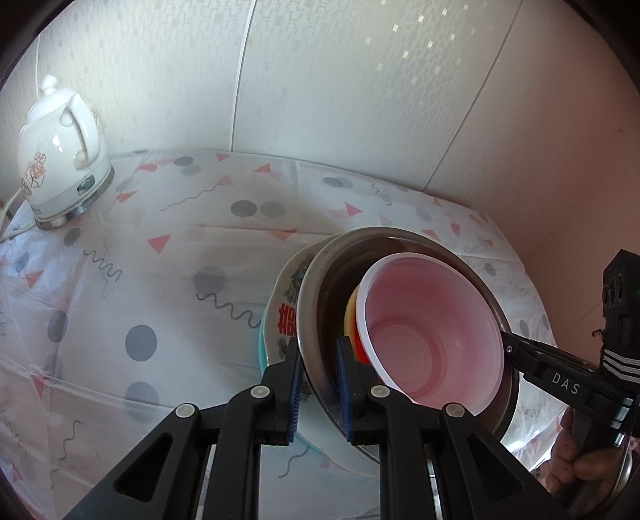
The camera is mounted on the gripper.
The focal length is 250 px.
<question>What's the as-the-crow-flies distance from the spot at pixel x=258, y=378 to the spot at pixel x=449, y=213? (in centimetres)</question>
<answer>Estimated: 42.2 centimetres.</answer>
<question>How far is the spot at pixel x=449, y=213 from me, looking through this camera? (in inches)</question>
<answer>Approximately 15.9 inches.</answer>
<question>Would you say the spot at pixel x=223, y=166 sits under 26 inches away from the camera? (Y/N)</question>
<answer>Y.</answer>
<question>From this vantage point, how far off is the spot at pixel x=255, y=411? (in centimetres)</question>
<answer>Around 6.7 centimetres.</answer>
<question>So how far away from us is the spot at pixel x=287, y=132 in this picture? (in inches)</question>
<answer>Roughly 13.2 inches from the viewpoint.</answer>
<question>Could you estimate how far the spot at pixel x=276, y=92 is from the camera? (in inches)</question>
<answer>10.9 inches, roughly.</answer>
